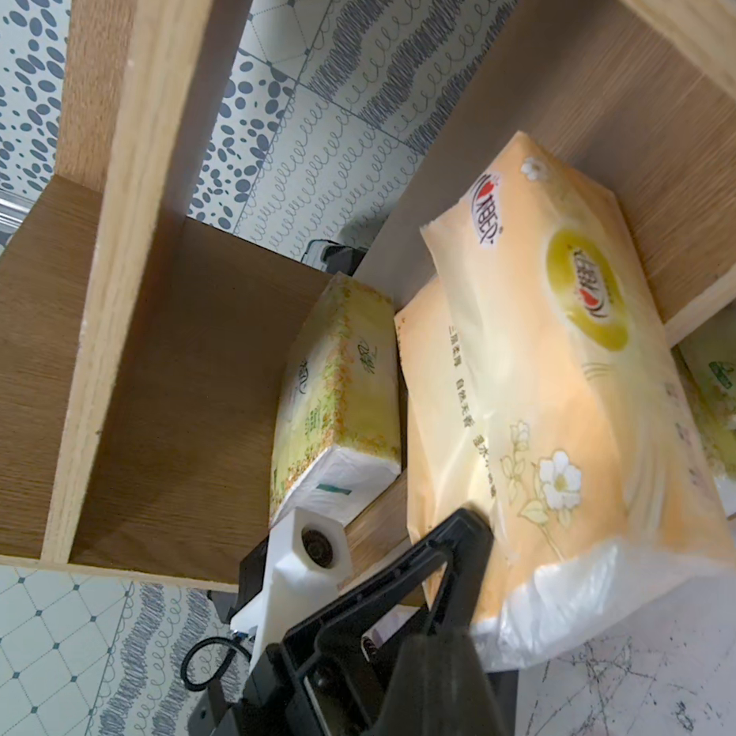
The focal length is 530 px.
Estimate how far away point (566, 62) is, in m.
0.263
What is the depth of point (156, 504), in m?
0.294
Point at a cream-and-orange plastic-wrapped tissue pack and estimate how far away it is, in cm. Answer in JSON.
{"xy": [552, 378], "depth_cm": 15.4}
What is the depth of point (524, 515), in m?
0.156
